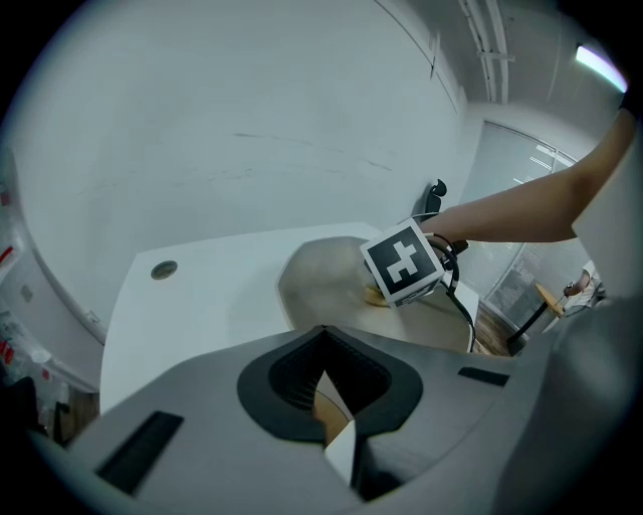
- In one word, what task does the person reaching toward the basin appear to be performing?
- Cleaning
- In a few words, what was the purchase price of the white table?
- Cannot be determined from the photo.
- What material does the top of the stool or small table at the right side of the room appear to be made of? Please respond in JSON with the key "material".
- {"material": "wood"}
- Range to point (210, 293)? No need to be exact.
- Somewhere near 262 millimeters.
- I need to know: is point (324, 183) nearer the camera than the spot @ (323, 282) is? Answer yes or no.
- No.
